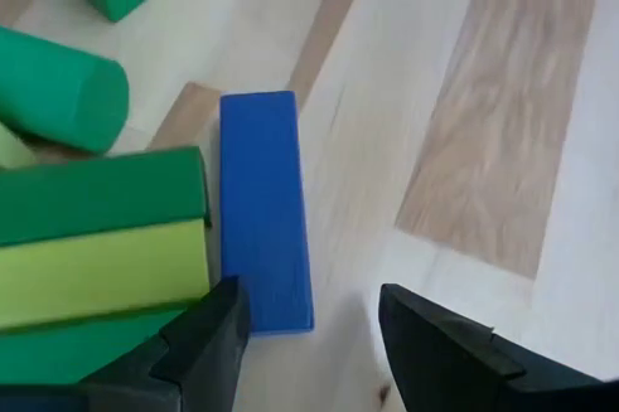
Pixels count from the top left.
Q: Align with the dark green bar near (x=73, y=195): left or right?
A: Left
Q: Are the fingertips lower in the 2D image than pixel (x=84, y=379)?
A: No
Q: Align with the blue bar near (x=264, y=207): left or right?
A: Left
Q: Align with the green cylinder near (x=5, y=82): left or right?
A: Left
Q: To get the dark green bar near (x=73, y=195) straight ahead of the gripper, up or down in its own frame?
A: Up
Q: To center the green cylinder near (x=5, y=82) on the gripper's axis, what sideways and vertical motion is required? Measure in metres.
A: 0.084 metres to the left / 0.054 metres up
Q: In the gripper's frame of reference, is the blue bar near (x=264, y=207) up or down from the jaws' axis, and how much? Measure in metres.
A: 0.021 metres up
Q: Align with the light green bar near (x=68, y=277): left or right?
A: Left
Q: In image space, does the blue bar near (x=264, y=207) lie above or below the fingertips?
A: Above
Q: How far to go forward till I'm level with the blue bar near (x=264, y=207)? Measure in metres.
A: Approximately 0.014 metres
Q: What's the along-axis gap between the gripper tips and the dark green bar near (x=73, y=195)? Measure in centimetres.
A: Approximately 1.1 centimetres
